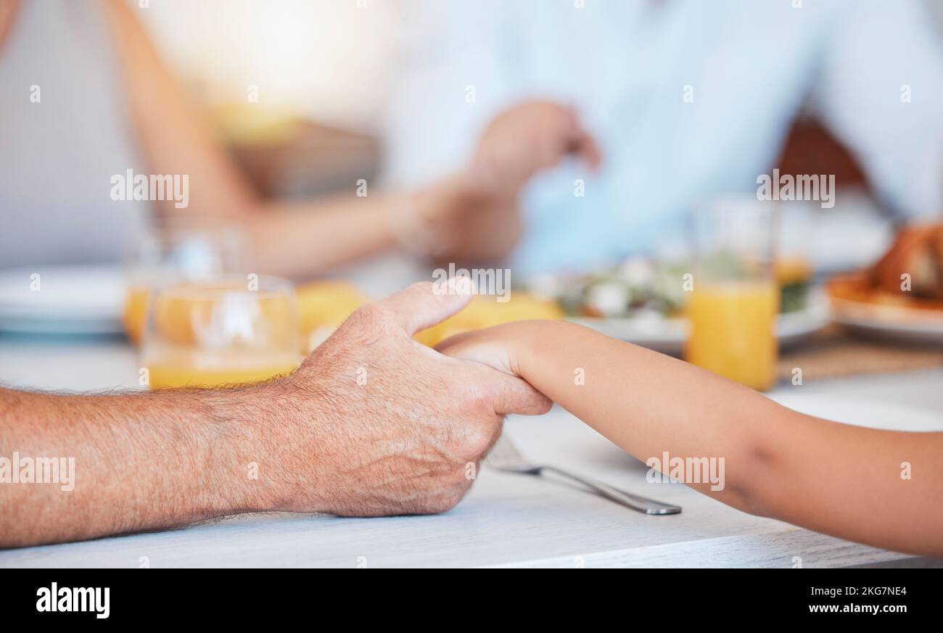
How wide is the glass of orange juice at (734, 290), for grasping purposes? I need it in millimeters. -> 69 millimeters
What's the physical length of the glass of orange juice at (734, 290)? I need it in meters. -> 0.149 meters
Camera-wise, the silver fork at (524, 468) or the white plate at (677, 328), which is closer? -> the silver fork
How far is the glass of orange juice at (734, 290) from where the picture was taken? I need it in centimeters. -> 114.8 centimeters
